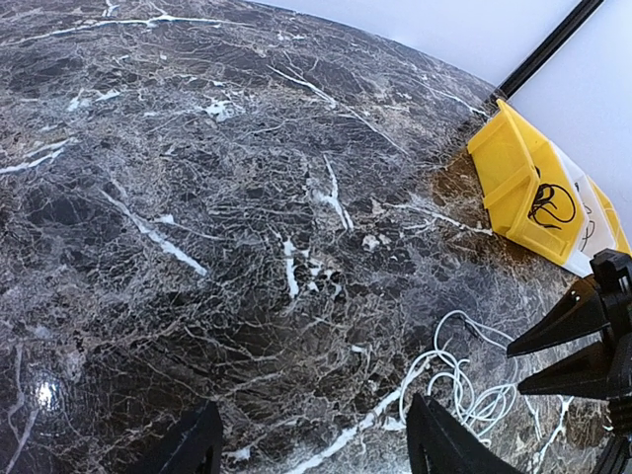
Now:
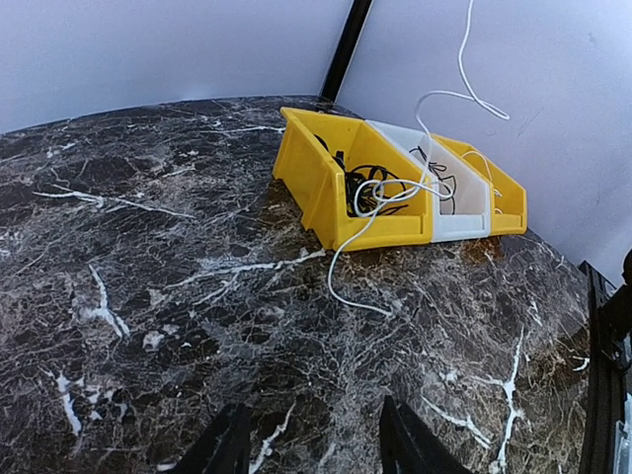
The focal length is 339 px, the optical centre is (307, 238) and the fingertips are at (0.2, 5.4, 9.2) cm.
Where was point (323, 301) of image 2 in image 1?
[484, 270]
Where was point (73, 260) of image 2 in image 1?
[309, 144]
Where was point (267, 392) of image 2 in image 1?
[438, 320]
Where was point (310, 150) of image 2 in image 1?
[516, 149]
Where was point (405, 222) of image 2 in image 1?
[553, 240]
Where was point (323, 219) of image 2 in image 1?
[504, 208]
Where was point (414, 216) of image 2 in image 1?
[561, 239]
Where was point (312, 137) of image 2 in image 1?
[521, 140]
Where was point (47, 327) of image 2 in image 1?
[281, 193]
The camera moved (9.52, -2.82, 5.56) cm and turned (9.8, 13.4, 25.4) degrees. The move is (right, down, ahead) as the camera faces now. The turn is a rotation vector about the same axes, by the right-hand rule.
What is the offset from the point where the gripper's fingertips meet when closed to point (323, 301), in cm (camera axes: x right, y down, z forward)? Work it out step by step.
In image 1: (484, 270)
Lens distortion: too large to triangulate
Depth: about 26.8 cm
Right of the camera = (x - centre x) * depth / focal length = (323 - 307) * 26.8 / 339 = 1.3 cm
Down from the camera = (y - centre y) * depth / focal length = (301 - 238) * 26.8 / 339 = 5.0 cm
Offset = (right, down, depth) - fingertips = (1.3, 5.0, 26.8) - (0.2, 5.4, 9.2) = (1.1, -0.4, 17.6) cm
Between the fingers? no
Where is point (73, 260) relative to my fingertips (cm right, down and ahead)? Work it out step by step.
In image 1: (309, 144)
Lens distortion: too large to triangulate
Depth: about 21.7 cm
Right of the camera: about -18.0 cm
Down from the camera: about 1.7 cm
Offset = (right, down, depth) - fingertips = (-18.0, 1.7, 21.7) - (0.2, 5.4, 9.2) = (-18.2, -3.7, 12.5) cm
Between the fingers? no
